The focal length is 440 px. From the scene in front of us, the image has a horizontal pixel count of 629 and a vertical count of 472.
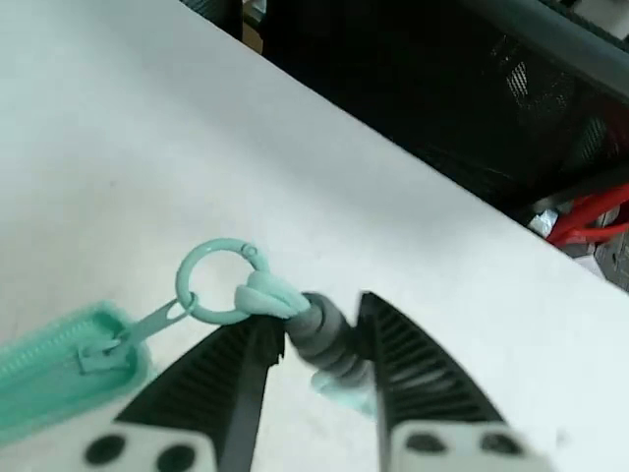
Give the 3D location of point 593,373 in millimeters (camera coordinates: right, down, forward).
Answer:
(246, 125, 405)

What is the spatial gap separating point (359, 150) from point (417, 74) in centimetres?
10.6

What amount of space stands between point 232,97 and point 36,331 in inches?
9.80

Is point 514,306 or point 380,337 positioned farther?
point 514,306

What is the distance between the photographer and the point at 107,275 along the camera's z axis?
32.4cm

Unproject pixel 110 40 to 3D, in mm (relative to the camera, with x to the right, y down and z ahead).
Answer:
(-191, -176, 400)

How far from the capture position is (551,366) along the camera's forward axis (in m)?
0.395

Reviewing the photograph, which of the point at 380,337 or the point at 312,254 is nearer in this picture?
the point at 380,337

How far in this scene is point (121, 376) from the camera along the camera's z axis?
30.3 cm

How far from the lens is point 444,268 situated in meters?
0.403

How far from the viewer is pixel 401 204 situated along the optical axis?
1.372 ft

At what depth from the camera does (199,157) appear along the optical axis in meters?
0.380

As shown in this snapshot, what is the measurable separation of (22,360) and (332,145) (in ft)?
0.977

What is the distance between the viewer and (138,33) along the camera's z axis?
16.08 inches

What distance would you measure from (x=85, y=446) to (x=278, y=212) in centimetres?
31.4

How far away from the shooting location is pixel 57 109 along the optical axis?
362 mm
